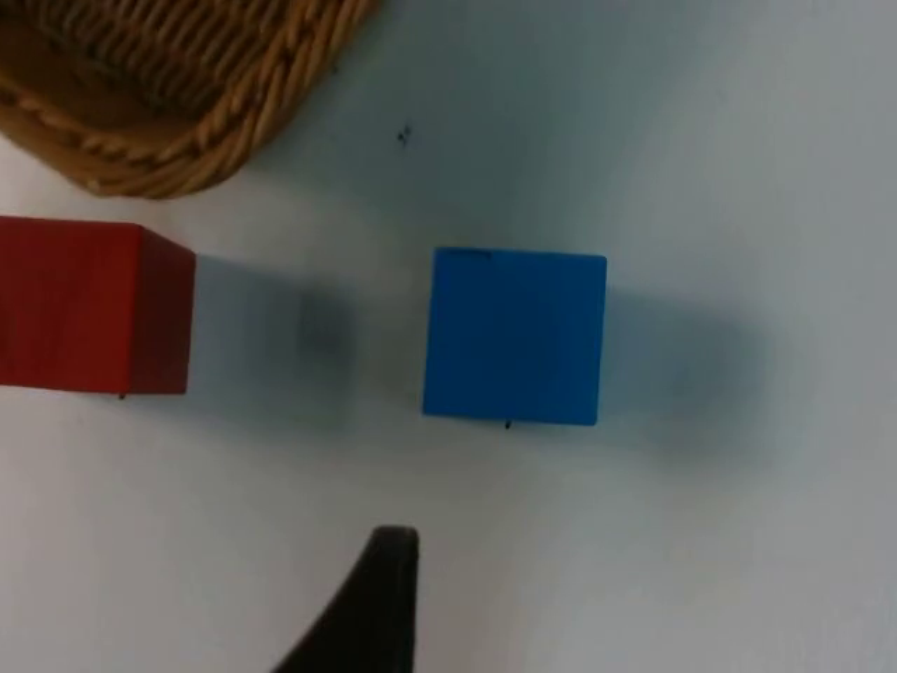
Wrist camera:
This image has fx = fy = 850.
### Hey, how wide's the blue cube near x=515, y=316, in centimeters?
4.9 cm

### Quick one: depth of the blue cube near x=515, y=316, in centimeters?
24.4 cm

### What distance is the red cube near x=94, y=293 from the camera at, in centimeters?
24.7 cm

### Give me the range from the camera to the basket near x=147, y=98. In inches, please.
11.8 in

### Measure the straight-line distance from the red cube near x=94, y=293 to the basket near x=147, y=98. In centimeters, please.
8.8 cm

